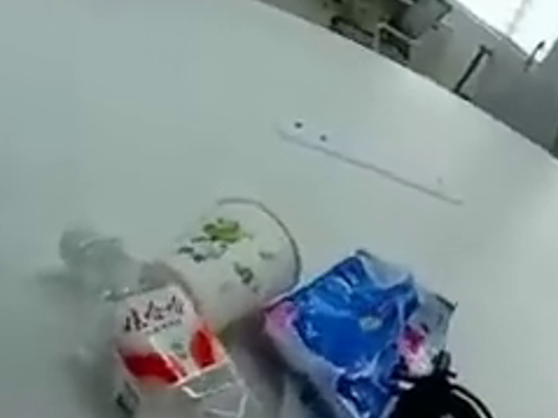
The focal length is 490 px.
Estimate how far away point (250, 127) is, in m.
0.520
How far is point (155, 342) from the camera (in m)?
0.215
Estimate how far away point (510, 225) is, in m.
0.675
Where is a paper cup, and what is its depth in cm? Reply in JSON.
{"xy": [234, 260], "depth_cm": 27.4}
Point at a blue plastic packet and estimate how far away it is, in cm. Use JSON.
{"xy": [360, 325], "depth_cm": 32.8}
